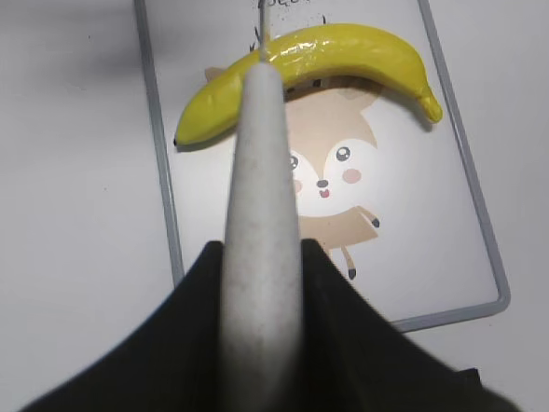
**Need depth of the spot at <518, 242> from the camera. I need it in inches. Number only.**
12.7

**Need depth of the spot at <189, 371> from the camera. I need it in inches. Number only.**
2.7

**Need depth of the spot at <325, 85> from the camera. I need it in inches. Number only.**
13.1

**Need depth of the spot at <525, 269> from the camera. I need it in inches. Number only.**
12.6

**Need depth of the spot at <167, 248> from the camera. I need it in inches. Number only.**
12.6

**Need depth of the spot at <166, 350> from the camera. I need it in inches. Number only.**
2.9

